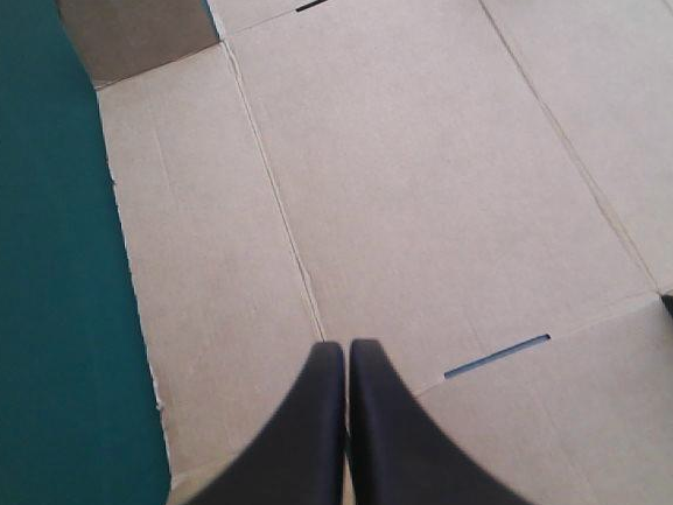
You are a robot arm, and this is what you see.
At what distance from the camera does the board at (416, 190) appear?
34.9 centimetres
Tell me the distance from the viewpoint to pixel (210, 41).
40.7 centimetres
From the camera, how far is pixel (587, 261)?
31.6 centimetres
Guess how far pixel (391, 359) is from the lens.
31.9 centimetres
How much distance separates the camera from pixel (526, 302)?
31.5 centimetres
